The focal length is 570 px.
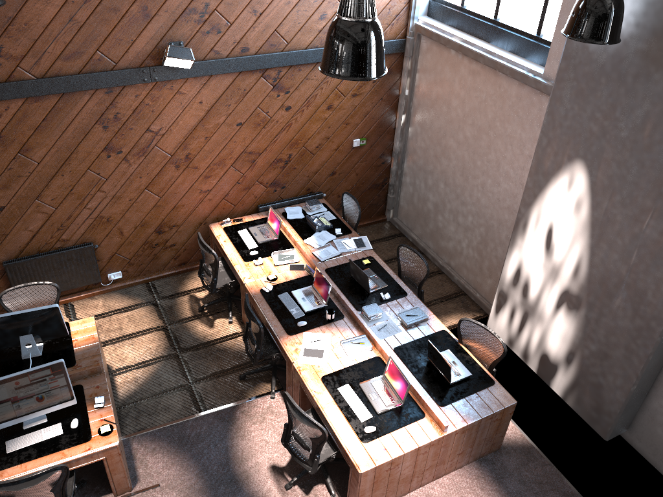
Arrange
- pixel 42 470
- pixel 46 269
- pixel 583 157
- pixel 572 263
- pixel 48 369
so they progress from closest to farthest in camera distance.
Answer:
pixel 42 470, pixel 48 369, pixel 583 157, pixel 572 263, pixel 46 269

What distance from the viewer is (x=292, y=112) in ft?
24.6

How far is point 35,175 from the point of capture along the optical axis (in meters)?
6.42

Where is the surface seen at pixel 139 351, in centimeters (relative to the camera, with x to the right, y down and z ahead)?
(-227, 121, 679)

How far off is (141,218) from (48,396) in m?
2.88

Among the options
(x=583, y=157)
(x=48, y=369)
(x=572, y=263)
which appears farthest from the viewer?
(x=572, y=263)

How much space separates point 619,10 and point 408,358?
11.8ft

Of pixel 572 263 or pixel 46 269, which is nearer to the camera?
pixel 572 263

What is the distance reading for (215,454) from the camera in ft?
18.7

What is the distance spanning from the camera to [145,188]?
282 inches

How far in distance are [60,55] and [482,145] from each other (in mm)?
4804

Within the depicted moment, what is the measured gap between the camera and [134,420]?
19.7 feet

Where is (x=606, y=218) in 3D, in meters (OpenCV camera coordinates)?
(2.52, -0.28, 5.25)

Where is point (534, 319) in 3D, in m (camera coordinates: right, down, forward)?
(2.27, 0.79, 6.43)

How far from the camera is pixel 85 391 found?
536cm

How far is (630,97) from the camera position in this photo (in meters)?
4.75

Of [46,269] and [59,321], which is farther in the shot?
[46,269]

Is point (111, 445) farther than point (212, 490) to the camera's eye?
No

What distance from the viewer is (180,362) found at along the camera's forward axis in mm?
6691

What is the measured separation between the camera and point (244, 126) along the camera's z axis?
729cm

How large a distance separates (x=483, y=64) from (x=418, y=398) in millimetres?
3823

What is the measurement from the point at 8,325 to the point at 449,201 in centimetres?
545

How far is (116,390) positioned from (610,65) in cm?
583
